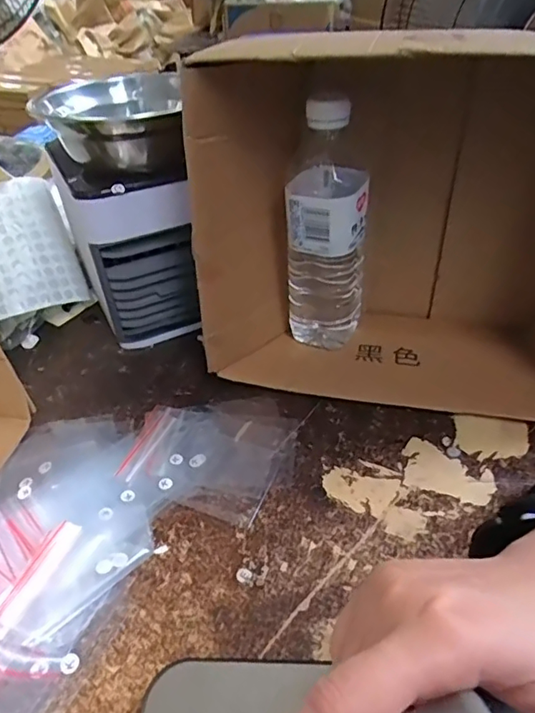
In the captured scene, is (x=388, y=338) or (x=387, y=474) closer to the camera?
(x=387, y=474)

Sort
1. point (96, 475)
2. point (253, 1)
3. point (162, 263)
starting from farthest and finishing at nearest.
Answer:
point (253, 1) > point (162, 263) > point (96, 475)

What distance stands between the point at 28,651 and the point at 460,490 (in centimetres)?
29.7

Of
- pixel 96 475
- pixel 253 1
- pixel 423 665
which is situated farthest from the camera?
pixel 253 1

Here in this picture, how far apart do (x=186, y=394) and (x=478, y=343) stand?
0.28 metres

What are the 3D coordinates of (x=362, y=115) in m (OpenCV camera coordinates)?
(0.071, -0.179, 0.384)

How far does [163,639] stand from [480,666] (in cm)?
20.8

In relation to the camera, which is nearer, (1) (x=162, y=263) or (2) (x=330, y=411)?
(2) (x=330, y=411)

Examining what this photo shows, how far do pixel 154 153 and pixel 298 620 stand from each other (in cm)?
36.3

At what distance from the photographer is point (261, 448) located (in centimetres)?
41.4

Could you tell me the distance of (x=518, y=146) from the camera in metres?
0.38

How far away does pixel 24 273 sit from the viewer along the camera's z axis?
51.8 centimetres

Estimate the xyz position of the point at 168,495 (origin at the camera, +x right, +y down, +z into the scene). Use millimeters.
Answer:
(-73, 102, 379)

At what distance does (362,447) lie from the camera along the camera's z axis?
409 mm

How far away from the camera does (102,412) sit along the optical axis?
1.475 ft

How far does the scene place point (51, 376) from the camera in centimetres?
48.6

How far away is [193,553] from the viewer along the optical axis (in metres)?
0.34

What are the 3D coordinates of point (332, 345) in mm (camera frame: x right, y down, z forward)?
(62, -11, 495)

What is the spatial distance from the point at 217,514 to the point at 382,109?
31.7 centimetres

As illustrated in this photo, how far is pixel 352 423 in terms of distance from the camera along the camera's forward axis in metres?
0.43

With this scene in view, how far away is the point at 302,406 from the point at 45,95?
335 millimetres

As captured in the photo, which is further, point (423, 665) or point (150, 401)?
point (150, 401)

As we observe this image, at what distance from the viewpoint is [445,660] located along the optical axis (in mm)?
153
